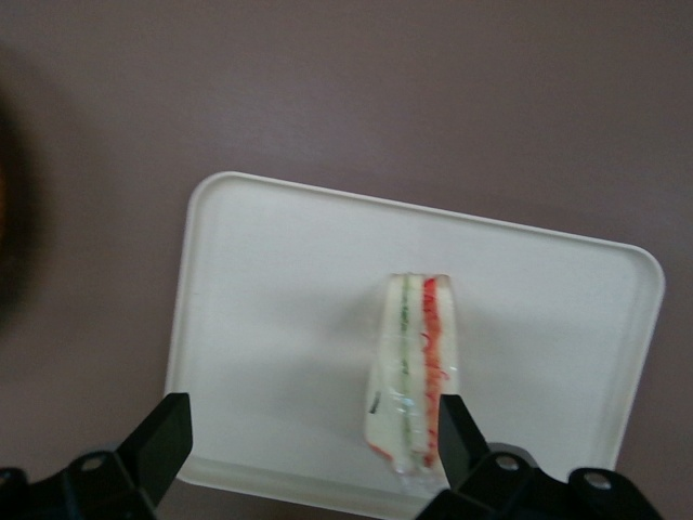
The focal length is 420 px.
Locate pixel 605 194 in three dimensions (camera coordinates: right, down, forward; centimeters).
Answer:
(20.2, -5.6, 33.0)

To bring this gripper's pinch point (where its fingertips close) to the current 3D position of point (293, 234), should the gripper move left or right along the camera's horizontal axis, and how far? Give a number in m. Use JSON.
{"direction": "left", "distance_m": 0.032}

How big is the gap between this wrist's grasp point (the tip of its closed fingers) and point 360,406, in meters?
0.204

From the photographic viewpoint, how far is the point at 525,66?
0.320 metres

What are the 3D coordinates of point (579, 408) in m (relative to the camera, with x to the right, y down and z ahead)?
(0.193, 0.120, 0.350)

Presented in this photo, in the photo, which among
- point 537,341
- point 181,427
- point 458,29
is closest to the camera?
point 181,427

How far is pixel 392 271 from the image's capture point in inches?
13.42

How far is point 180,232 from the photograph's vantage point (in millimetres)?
342

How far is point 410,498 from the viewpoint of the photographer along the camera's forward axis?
364 mm

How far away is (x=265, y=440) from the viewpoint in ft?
1.181

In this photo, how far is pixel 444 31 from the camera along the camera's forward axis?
319mm

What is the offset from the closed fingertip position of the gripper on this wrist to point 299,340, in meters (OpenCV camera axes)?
(-0.029, 0.010, 0.185)

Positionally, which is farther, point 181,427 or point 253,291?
point 253,291

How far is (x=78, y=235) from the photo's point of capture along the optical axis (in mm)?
344

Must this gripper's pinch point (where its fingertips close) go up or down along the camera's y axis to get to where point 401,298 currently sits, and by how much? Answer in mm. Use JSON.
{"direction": "up", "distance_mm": 26}

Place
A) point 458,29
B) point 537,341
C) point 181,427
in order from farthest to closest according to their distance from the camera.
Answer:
point 537,341 > point 458,29 > point 181,427

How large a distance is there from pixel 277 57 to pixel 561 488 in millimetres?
328

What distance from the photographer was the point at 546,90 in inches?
12.67

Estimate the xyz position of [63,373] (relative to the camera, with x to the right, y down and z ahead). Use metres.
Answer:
(-0.246, 0.092, 0.359)

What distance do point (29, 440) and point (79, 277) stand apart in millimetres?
155

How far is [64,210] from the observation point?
34.1cm

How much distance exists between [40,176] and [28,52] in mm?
95

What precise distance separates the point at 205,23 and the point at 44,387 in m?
0.332

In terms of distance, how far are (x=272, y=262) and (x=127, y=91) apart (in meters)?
0.177

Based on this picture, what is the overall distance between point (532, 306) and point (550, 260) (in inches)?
1.55

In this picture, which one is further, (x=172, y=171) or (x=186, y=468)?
(x=186, y=468)
